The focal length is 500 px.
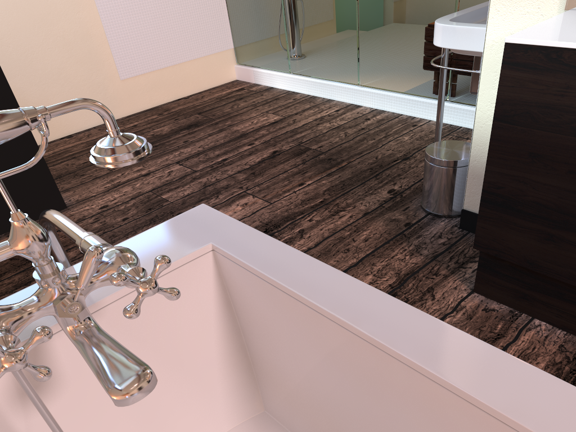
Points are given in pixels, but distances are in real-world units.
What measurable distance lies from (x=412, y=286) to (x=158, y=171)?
1701 millimetres

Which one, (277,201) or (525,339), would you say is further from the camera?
(277,201)

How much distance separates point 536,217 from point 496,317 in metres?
0.40

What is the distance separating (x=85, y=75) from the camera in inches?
138

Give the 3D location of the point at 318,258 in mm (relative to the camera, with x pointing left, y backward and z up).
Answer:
(-121, -2004, -91)

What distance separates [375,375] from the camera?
737 mm

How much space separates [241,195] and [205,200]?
0.18 meters

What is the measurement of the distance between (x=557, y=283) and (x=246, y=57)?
11.1ft

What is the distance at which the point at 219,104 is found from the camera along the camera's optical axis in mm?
3827

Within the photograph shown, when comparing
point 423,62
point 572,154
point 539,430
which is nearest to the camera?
point 539,430

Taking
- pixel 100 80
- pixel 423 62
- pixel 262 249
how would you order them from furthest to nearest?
pixel 100 80
pixel 423 62
pixel 262 249

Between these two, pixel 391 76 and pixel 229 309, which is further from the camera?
pixel 391 76

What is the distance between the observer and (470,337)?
0.67m

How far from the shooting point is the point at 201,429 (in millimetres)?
1005

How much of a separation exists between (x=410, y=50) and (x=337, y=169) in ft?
3.25

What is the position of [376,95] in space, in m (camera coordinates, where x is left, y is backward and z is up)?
(-0.59, -3.36, 0.95)

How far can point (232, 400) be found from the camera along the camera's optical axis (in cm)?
104

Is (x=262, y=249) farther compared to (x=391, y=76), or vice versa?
(x=391, y=76)

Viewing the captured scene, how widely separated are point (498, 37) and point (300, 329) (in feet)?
4.20

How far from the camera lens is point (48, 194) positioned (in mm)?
2498

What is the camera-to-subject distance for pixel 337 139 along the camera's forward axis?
119 inches

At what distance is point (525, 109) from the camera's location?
4.14ft

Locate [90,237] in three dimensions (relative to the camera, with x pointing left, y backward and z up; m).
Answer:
(0.27, -0.67, 0.00)
